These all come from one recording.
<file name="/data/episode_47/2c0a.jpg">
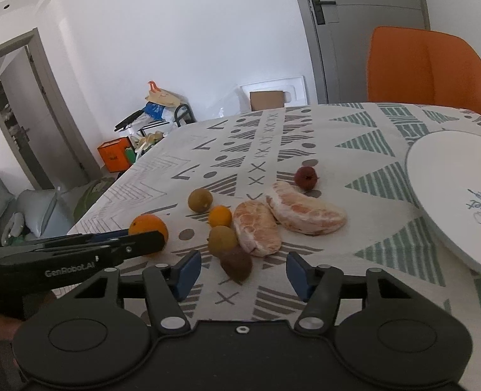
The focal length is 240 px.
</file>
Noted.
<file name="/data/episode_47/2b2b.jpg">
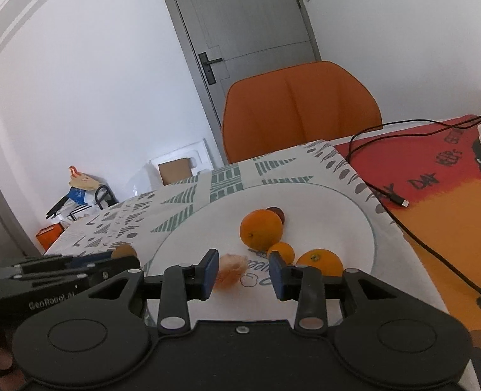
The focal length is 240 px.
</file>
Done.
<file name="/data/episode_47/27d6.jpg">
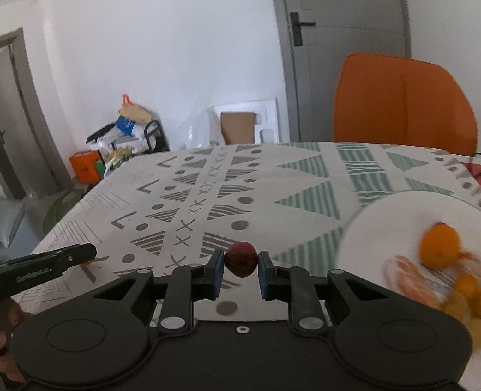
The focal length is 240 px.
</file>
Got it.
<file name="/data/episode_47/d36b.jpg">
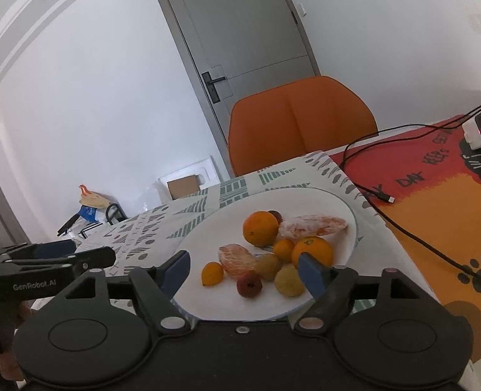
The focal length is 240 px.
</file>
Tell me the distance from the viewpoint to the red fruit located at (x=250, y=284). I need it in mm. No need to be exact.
The depth is 209 mm.

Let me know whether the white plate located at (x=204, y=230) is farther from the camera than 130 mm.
Yes

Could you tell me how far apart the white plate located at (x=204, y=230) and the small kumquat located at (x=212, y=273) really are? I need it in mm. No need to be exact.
Approximately 77 mm.

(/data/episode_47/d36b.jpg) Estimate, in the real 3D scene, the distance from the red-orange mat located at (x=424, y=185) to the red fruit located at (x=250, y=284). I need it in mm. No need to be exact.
Around 275 mm.

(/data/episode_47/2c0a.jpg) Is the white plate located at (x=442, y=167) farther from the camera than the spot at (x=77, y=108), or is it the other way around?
My answer is the spot at (x=77, y=108).

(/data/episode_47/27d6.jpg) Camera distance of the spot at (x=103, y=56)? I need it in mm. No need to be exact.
It's roughly 1486 mm from the lens.

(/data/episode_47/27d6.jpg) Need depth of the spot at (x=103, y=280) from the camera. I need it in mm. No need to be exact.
Roughly 219 mm from the viewpoint.

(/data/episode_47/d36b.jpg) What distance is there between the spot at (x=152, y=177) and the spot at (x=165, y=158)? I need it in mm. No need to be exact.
approx 200 mm

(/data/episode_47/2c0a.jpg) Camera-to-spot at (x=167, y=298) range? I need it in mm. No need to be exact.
69 mm or so.

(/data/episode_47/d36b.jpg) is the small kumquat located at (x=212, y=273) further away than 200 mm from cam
Yes

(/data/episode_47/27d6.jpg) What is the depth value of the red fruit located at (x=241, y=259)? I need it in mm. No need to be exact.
That's 123 mm.

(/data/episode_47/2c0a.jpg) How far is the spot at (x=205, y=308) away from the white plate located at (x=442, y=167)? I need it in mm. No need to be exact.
That's roughly 266 mm.

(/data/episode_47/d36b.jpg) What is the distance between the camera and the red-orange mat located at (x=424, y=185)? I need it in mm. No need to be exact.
It's 259 mm away.

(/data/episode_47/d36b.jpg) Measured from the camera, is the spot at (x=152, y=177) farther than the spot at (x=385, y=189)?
Yes

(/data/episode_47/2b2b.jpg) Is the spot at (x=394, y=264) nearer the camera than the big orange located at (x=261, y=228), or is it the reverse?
Looks like the spot at (x=394, y=264).

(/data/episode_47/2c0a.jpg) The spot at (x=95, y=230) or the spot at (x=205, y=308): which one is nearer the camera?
The spot at (x=205, y=308) is closer to the camera.

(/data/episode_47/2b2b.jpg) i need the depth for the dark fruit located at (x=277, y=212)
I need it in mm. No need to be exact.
Close to 242 mm.

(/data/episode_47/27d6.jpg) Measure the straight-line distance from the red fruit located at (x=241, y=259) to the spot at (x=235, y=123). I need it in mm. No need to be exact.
1571 mm or so.

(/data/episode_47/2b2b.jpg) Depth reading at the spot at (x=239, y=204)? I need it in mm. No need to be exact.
Close to 278 mm.

